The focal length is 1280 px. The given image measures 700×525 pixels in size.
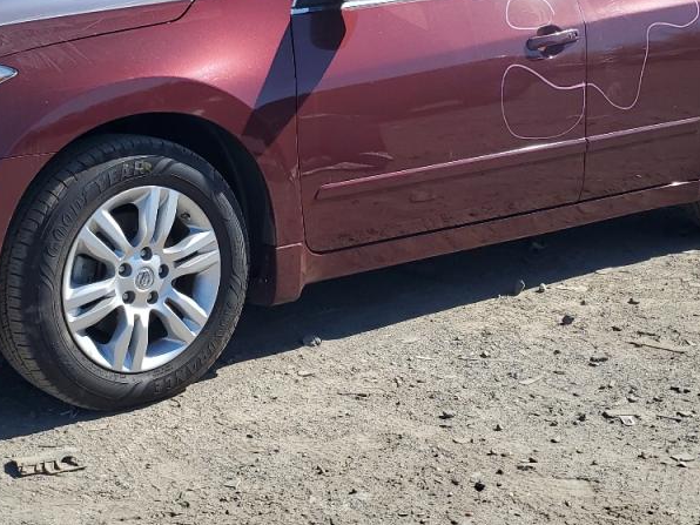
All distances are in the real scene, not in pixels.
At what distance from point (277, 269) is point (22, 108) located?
3.22ft

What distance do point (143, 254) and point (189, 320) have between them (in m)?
0.26

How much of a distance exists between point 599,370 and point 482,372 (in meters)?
0.36

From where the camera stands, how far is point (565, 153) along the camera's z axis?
4.63 meters

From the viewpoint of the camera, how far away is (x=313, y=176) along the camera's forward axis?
3909mm

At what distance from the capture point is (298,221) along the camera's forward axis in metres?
3.91

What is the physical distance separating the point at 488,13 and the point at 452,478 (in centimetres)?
177

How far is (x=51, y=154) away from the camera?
3344mm

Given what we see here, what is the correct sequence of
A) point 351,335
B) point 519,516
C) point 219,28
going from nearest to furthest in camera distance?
point 519,516
point 219,28
point 351,335

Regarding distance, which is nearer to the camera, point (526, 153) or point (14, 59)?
point (14, 59)

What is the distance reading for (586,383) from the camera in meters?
3.97

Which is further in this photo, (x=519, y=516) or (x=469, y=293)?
(x=469, y=293)

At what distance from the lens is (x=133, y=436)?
349 cm

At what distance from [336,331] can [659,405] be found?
1138 mm

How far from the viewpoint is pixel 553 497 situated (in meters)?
3.18

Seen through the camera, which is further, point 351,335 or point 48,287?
point 351,335

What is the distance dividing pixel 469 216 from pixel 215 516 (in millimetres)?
1723

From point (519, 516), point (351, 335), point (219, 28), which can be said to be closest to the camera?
point (519, 516)

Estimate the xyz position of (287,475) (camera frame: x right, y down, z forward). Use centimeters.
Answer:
(-16, 53, 326)

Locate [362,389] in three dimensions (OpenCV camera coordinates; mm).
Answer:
(33, 377, 3883)

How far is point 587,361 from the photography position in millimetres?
4165

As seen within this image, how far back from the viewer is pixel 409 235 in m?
4.24

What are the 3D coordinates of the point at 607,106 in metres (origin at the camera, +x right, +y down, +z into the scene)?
(0.93, -0.57, 4.74)
